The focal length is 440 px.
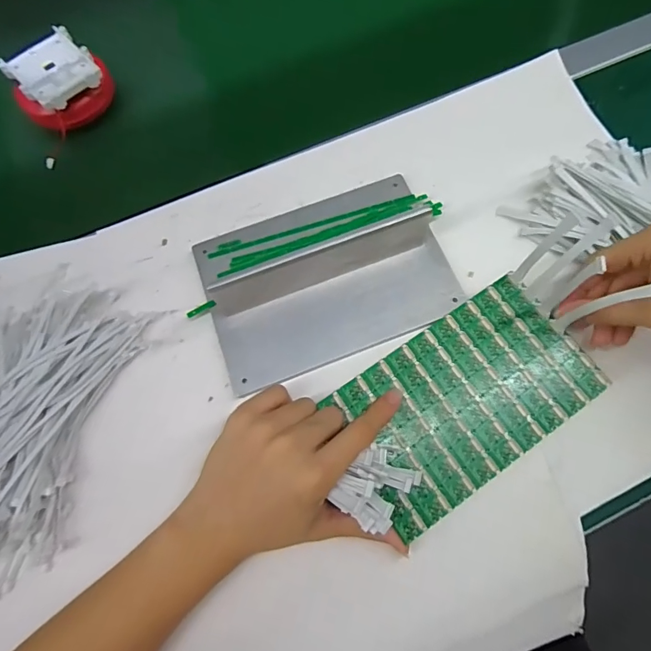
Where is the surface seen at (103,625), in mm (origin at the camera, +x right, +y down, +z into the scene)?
(-127, 171, 266)

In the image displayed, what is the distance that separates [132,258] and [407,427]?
270 millimetres

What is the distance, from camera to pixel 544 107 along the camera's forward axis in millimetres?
407

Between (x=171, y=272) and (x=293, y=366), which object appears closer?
(x=293, y=366)

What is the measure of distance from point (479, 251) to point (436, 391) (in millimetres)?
136

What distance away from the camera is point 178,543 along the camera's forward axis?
280 millimetres

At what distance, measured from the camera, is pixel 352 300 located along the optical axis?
354mm

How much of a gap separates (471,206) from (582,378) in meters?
0.171

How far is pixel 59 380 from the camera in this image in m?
0.335

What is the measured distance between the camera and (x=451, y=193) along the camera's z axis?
0.389 metres

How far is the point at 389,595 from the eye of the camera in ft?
1.082

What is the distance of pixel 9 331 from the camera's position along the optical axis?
0.362m

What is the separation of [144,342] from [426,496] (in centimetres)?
24.4

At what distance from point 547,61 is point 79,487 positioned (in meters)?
0.564

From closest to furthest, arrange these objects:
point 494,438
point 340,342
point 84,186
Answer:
1. point 494,438
2. point 340,342
3. point 84,186

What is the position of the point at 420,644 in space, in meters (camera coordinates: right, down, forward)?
(0.067, 0.224, 0.322)

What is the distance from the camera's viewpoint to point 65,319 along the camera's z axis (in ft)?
1.162

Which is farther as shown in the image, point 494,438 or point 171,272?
point 171,272

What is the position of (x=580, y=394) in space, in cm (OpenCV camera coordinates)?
(18.9, 5.0, 32.2)

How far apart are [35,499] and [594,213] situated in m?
0.470

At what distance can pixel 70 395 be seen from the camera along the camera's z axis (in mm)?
335

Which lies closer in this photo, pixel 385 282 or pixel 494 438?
pixel 494 438

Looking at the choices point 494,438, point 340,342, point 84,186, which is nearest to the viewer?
point 494,438
